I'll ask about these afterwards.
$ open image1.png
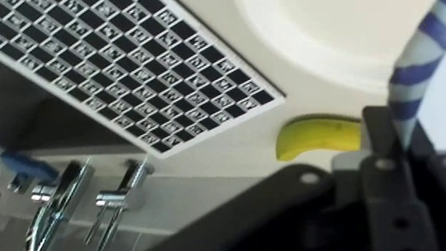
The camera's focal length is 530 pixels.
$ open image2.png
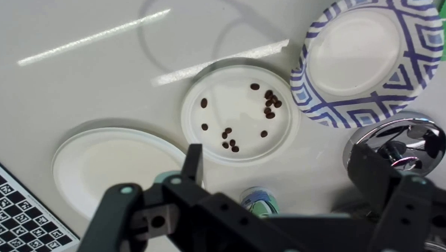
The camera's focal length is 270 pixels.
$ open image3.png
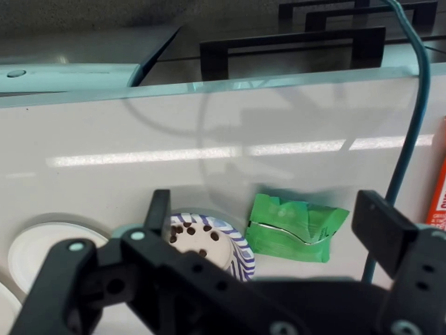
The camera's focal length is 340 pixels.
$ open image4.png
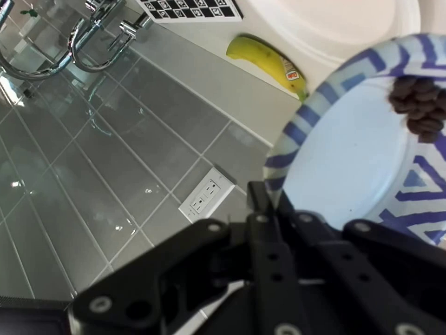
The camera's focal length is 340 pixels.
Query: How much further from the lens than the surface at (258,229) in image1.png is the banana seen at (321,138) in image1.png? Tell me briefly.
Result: By about 49.8cm.
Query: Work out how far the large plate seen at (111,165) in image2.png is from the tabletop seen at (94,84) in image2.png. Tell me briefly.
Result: Approximately 13.1cm.
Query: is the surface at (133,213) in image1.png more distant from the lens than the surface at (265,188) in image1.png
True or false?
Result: True
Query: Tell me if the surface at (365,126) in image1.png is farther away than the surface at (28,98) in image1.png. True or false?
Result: False
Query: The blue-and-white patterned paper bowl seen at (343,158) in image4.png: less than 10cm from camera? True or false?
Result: False
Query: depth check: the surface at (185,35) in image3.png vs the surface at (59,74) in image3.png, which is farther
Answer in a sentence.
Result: The surface at (185,35) in image3.png, it's more distant.
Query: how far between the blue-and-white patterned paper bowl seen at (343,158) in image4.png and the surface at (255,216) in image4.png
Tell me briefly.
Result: About 7.7cm apart.
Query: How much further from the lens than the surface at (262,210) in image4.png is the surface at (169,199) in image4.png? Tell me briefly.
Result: By about 62.9cm.
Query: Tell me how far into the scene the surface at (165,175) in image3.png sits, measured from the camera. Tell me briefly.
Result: Looks like 36.2cm.
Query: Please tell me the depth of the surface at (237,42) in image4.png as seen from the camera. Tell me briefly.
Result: Close to 59.1cm.
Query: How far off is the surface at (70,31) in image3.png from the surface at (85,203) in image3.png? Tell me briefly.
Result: About 90.0cm.
